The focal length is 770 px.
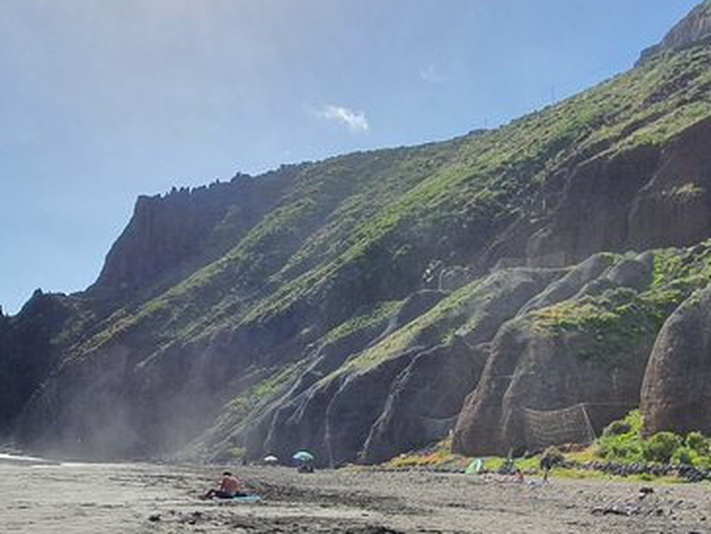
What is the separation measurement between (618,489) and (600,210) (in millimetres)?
37874

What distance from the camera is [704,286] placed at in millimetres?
36809

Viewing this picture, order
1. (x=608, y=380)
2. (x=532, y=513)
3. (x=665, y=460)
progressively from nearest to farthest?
(x=532, y=513), (x=665, y=460), (x=608, y=380)

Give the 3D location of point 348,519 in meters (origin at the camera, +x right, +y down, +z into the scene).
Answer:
(-0.23, 5.01, 14.94)

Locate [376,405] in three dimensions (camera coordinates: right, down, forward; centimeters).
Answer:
(89, 896, 4893)

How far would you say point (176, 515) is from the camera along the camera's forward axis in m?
14.7

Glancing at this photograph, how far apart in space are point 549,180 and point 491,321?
21.9 metres

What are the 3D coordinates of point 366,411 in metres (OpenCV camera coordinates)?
(0.29, 9.33, 48.85)

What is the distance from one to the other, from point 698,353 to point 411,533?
22640 millimetres

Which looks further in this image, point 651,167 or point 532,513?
point 651,167

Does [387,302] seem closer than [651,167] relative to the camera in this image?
No

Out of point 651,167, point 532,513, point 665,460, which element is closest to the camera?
point 532,513

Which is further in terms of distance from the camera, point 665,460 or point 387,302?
point 387,302

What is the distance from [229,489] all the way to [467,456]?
2064 centimetres

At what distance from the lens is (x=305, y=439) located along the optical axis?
53.0m

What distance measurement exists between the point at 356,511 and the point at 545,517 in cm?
393

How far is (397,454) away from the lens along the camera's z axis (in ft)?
144

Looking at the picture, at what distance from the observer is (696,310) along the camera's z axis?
33134mm

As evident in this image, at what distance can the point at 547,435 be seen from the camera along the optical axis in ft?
116

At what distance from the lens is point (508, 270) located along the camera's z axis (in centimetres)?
5424

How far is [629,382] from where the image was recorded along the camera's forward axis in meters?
35.6

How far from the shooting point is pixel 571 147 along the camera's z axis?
75035mm

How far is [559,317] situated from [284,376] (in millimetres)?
38288
